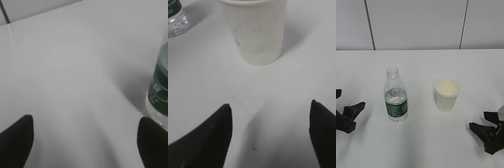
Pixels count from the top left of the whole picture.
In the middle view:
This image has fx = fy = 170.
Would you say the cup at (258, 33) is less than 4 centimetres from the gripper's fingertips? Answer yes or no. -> No.
